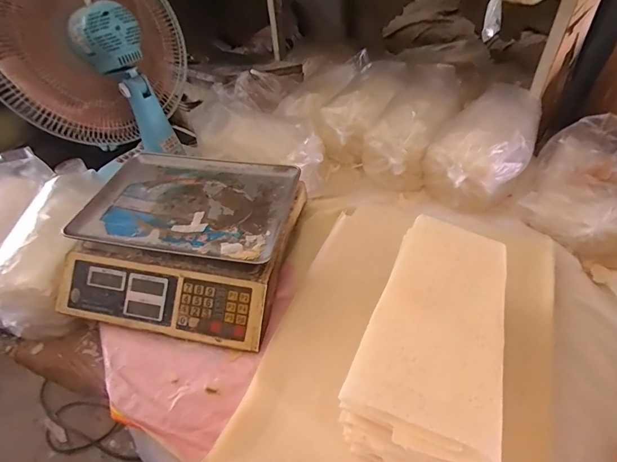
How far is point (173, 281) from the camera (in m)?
0.574
